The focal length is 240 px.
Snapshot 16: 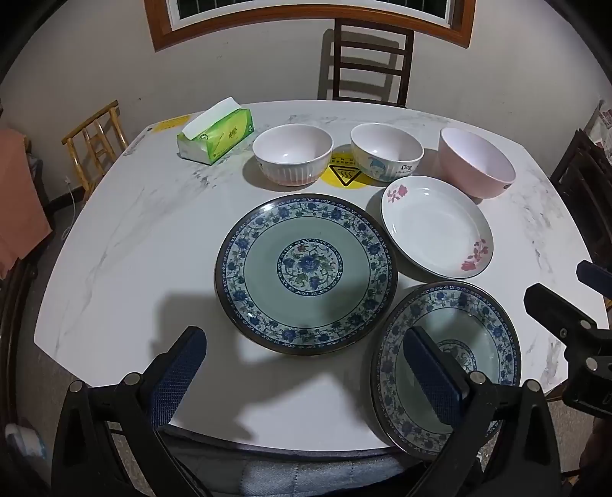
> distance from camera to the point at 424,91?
86.4 centimeters.
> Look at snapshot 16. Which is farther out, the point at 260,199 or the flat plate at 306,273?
The point at 260,199.
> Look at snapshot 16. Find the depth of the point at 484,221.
26.2 centimeters.
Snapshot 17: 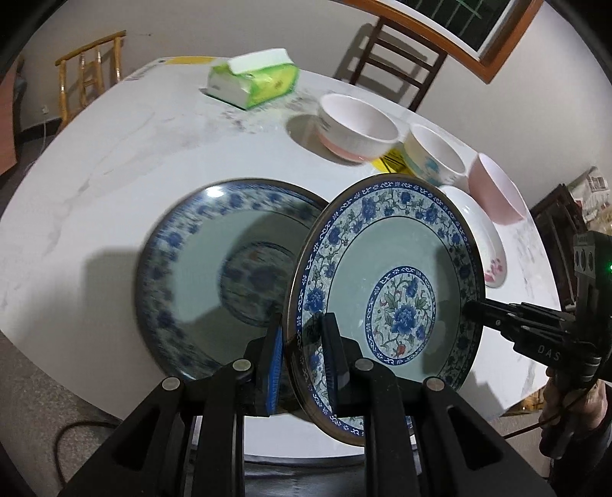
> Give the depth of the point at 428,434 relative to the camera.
5.0 centimeters.
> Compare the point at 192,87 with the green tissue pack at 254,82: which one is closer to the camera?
The green tissue pack at 254,82.
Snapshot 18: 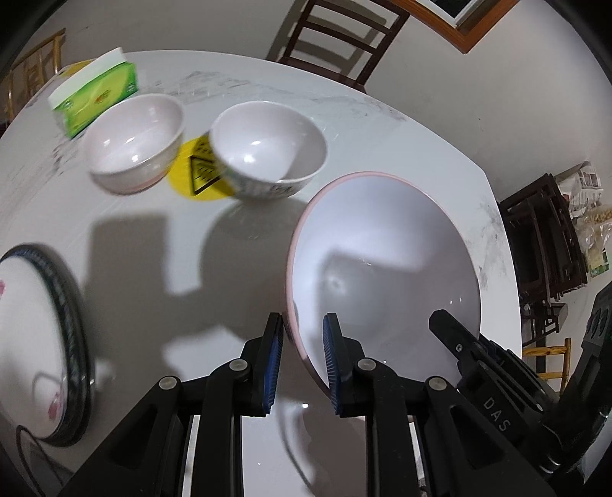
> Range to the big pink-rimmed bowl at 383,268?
18.7 centimeters.
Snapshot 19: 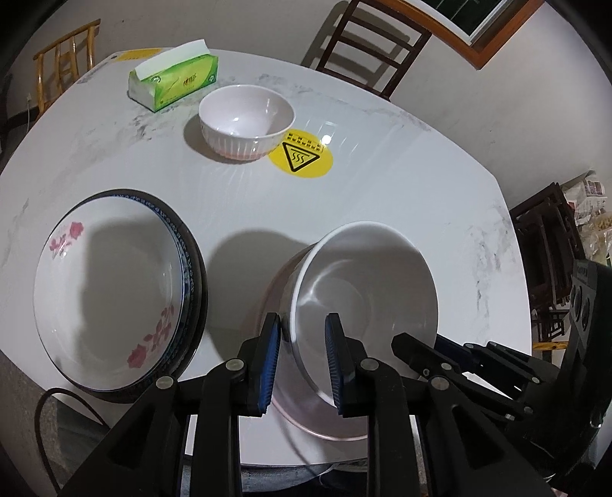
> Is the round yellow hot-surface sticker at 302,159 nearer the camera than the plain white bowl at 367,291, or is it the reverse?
The plain white bowl.
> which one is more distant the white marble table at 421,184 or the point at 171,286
The white marble table at 421,184.
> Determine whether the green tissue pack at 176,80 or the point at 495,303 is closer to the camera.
The green tissue pack at 176,80.
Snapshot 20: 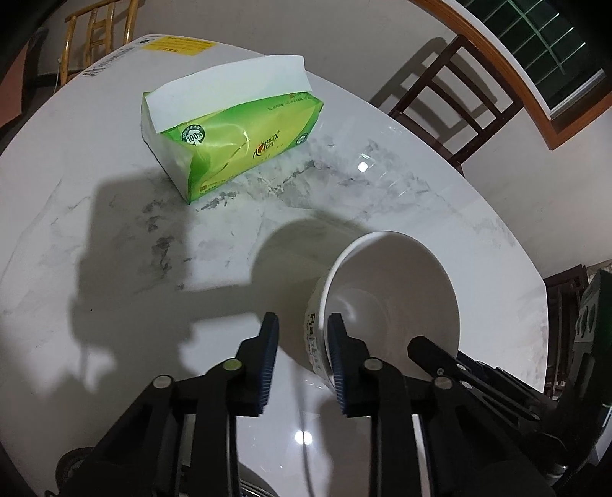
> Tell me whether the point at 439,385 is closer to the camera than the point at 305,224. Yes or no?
Yes.
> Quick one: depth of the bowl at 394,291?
17.4 centimeters.
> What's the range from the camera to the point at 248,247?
16.9 centimeters.
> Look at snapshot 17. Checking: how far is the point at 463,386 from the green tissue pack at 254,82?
48.1 centimeters.
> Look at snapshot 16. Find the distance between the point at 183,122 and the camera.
51.4 centimeters.
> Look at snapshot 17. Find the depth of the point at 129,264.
16.4 centimeters.
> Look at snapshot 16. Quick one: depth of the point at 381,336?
20.2 centimeters.
